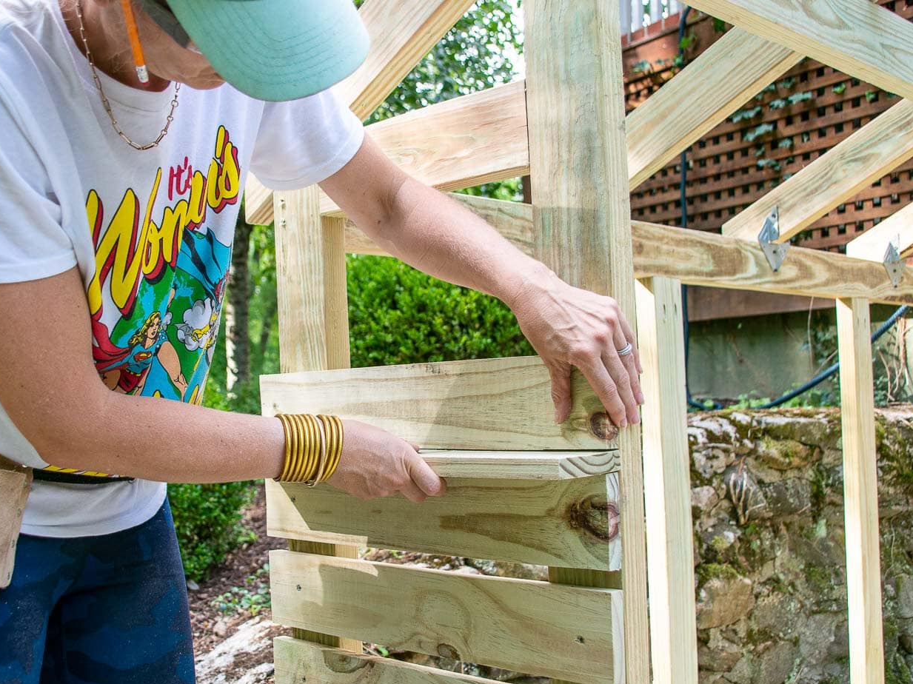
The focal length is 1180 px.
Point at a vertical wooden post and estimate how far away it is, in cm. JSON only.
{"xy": [312, 329], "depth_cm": 120.6}
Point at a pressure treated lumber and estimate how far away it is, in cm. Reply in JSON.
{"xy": [862, 519], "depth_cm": 169.5}
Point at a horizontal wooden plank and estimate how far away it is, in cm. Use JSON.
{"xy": [449, 403], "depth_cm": 99.6}
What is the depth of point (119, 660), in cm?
91.6
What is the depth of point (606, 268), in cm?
91.9
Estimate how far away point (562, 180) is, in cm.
94.3
